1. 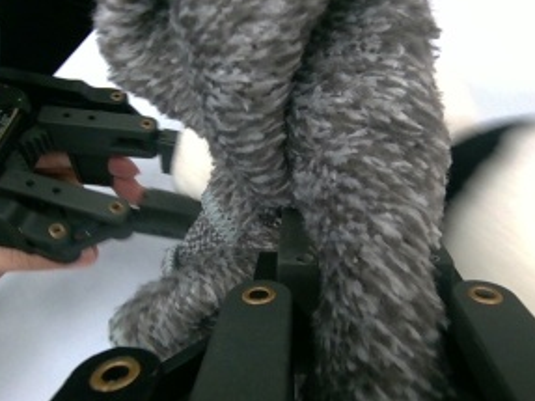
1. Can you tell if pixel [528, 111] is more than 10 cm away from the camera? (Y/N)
Y
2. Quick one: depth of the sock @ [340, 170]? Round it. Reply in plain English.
The depth is 8 cm.
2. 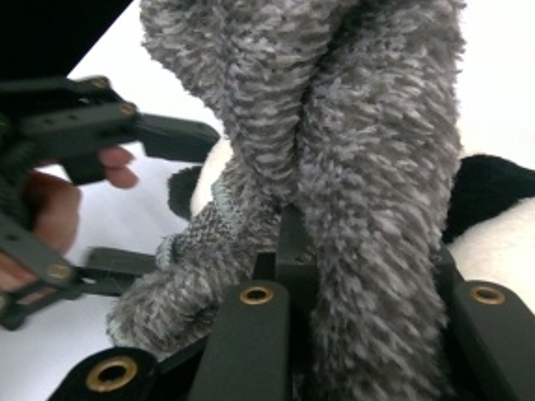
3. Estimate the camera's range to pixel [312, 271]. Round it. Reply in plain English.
Roughly 8 cm from the viewpoint.
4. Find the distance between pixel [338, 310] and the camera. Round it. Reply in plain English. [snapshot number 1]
I'd estimate 7 cm.
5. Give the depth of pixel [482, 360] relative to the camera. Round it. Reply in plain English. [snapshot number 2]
The depth is 6 cm.
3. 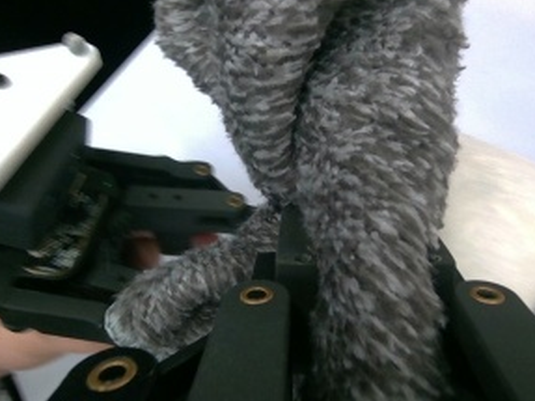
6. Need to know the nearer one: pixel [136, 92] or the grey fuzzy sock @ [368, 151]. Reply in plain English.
The grey fuzzy sock @ [368, 151] is in front.
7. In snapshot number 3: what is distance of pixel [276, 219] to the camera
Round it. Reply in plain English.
I'd say 11 cm.
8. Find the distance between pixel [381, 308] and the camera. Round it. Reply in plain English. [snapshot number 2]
It's about 7 cm away.
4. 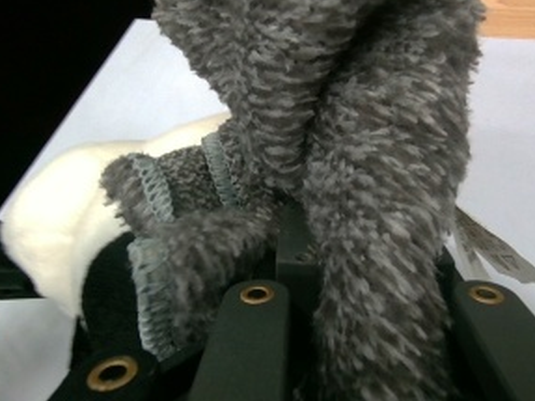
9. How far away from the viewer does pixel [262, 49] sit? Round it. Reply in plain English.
Roughly 8 cm.
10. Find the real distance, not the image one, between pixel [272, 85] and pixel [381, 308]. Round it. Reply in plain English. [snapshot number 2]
~5 cm
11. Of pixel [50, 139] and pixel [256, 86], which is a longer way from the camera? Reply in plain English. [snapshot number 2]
Pixel [50, 139] is further away.
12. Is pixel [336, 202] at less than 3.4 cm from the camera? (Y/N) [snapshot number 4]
N
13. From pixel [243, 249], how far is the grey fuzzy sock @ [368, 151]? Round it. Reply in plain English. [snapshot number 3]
About 5 cm, straight-line.
